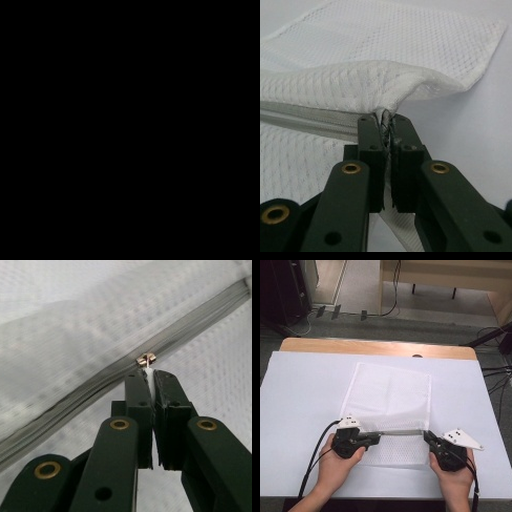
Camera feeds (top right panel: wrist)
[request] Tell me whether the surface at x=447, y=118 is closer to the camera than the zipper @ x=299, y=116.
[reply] no
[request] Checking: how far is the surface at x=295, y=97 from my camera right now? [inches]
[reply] Roughly 6.2 inches.
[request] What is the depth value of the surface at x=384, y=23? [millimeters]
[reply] Somewhere near 321 millimeters.
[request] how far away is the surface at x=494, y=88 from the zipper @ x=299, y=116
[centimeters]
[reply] The distance is about 17.8 centimeters.
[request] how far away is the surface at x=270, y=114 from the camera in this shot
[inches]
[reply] Looks like 6.6 inches.
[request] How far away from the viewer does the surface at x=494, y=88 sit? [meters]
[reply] 0.222 meters.
